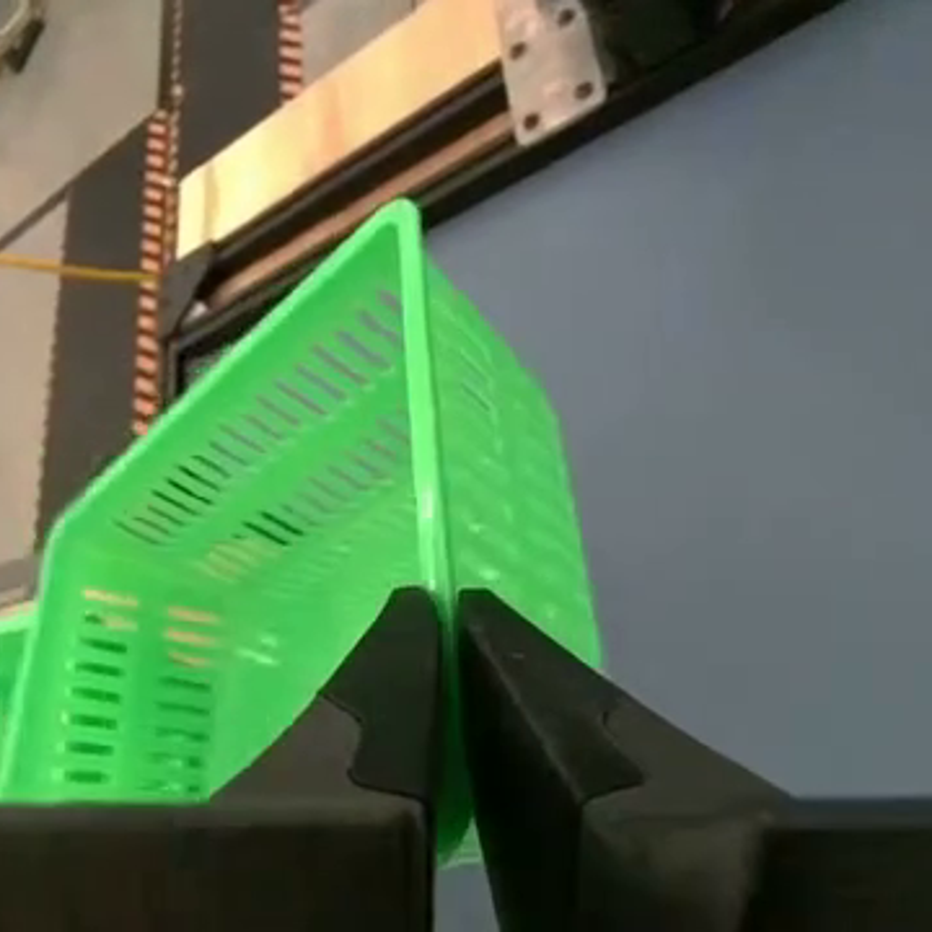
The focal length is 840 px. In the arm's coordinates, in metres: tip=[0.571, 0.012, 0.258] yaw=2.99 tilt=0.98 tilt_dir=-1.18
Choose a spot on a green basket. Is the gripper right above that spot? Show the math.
Green basket: at (343, 477)
Going straight down, the gripper lands at: (863, 774)
Offset right in the picture ≈ -0.067 m
Offset up in the picture ≈ 0.061 m
Picture right, in the arm's axes = (cos(yaw), sin(yaw)) = (cos(2.99), sin(2.99)) = (-0.989, 0.151)
Picture up, in the arm's axes = (-sin(yaw), cos(yaw)) = (-0.151, -0.989)
Move = offset right × picture right + offset up × picture up = -0.067 × (-0.989, 0.151) + 0.061 × (-0.151, -0.989) = (0.057, -0.070) m
New position = tip + move = (0.571, 0.012) + (0.057, -0.070) = (0.628, -0.058) m
Length of the move = √(0.057² + (-0.070)²) = 0.090 m
Lined up (within 0.02 m)? 0.090 ≥ 0.02, so no
